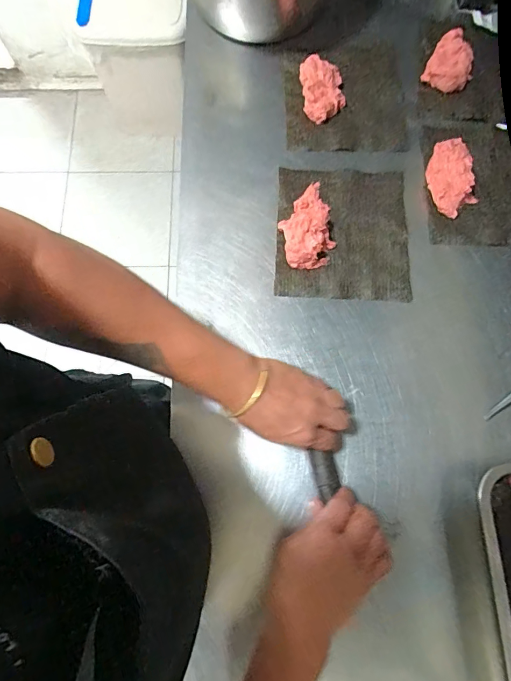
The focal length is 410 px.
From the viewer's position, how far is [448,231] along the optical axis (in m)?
0.574

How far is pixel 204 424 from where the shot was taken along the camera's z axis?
0.611 meters

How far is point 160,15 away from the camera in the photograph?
1168mm

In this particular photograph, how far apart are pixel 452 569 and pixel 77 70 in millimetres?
1867

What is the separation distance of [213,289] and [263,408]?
20.9 centimetres

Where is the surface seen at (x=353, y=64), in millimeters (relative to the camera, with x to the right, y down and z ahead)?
(157, -440, 653)

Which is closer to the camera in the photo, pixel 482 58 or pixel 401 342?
pixel 401 342

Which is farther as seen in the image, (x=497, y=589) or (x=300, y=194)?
(x=300, y=194)

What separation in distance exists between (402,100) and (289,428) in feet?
1.801

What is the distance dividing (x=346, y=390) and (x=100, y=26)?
1297 millimetres

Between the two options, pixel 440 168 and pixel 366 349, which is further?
pixel 440 168

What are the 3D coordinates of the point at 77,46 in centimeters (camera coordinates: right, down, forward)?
(-53.7, -88.5, 123.2)

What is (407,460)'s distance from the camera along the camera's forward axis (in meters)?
0.489

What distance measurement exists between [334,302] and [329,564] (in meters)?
0.309

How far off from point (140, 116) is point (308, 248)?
127.7 cm

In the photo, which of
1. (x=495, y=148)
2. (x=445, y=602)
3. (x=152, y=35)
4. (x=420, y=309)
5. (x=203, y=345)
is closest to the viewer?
(x=203, y=345)

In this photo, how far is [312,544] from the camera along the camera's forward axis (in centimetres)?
40.0

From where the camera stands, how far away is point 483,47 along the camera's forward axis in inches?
26.15

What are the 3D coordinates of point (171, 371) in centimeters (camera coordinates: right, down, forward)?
(-7.8, 2.9, 38.2)

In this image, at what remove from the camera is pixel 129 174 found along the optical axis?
156.8 cm

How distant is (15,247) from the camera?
28.7 centimetres

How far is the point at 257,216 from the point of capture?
0.581 metres

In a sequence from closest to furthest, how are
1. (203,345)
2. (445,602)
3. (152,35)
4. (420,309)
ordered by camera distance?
(203,345), (445,602), (420,309), (152,35)
